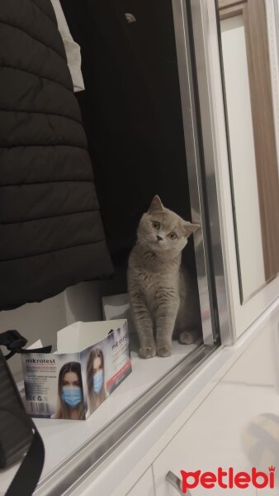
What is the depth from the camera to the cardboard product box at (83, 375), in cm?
64.6
